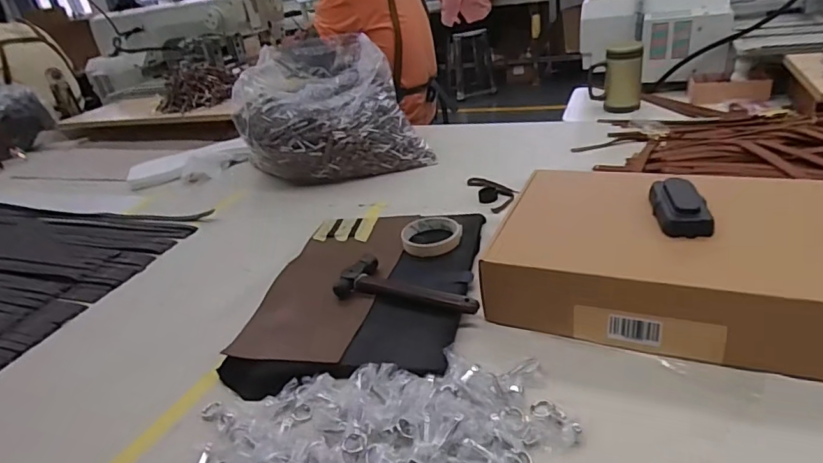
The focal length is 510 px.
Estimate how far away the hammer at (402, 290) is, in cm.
65.0
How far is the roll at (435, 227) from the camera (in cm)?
76.0
